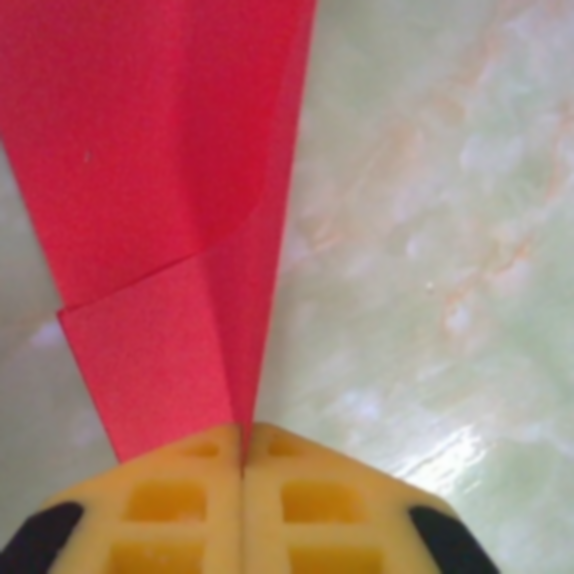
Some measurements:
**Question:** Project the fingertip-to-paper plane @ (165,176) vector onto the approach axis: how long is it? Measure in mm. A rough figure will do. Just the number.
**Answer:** 43

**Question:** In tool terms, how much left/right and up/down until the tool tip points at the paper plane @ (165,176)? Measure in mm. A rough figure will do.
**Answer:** 18 to the left, 30 up

